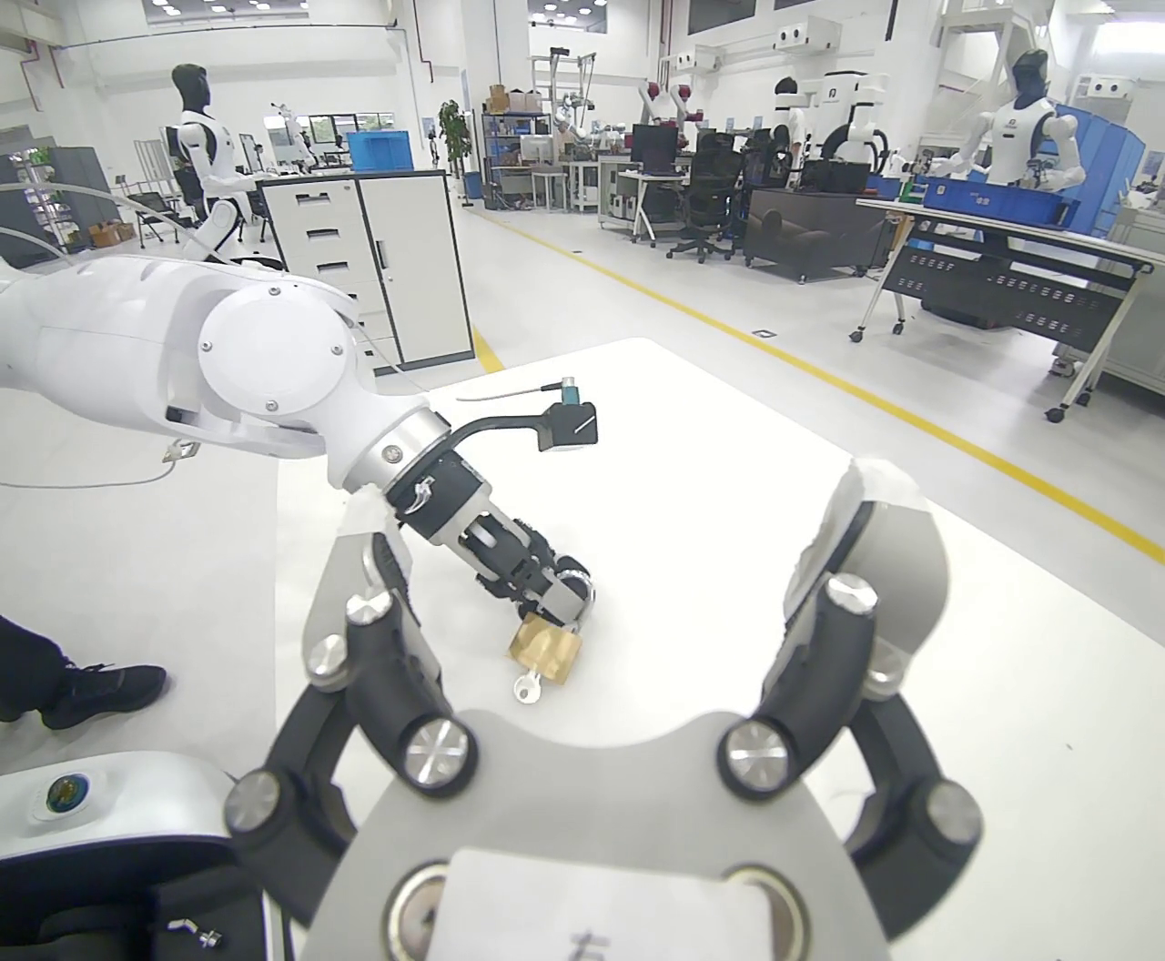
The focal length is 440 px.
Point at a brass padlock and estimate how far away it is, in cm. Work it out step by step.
Position in the image: (543, 649)
Edges: (516, 634), (573, 662)
Size in the image = √((573 - 516)² + (662 - 634)²) = 64 px
Actual size ≈ 4.5 cm
Distance from the camera = focal length · actual size / size in the image = 440 · 4.5 / 64 = 30.9 cm
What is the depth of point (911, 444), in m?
1.677
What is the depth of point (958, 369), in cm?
220.8
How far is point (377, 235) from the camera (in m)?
1.859
